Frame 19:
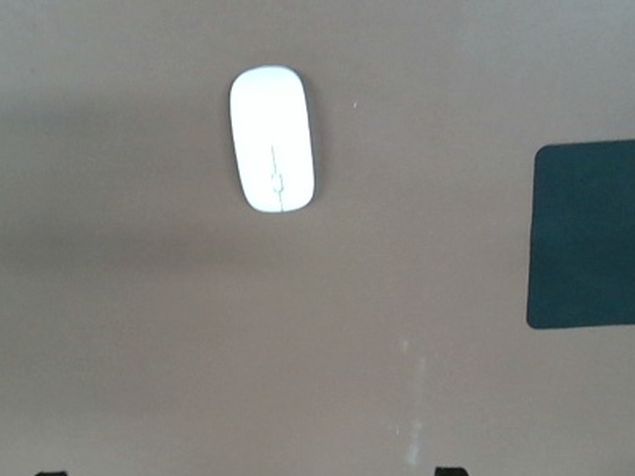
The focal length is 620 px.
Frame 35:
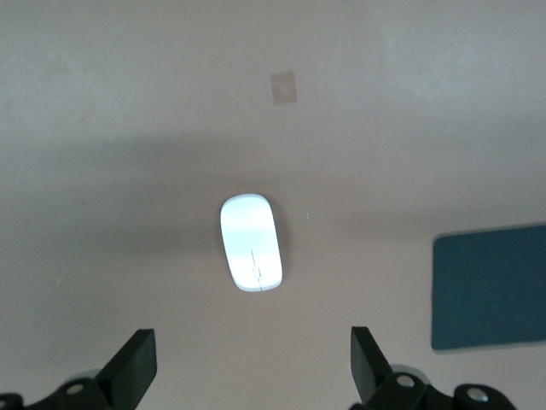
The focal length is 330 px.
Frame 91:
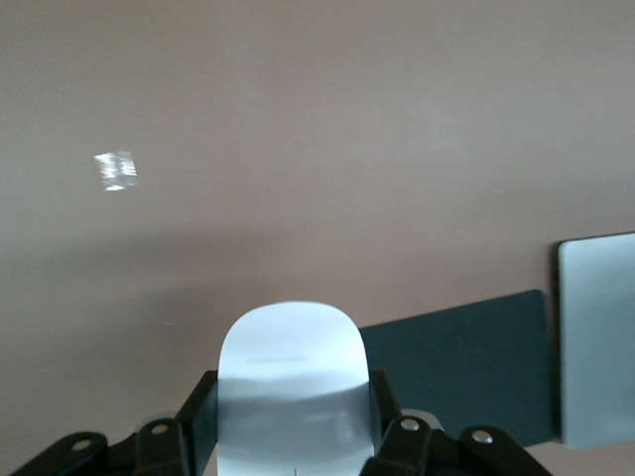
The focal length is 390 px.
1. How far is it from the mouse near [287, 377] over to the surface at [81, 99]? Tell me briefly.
Approximately 29.5 centimeters.
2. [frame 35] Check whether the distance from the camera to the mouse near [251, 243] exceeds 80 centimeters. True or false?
false
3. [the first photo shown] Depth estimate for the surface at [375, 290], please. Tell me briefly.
53.2 centimeters or so.
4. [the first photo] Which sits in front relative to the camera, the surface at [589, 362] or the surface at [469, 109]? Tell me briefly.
The surface at [469, 109].
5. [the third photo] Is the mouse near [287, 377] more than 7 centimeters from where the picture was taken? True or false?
true
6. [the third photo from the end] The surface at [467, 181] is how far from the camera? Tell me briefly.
About 49.8 centimeters from the camera.
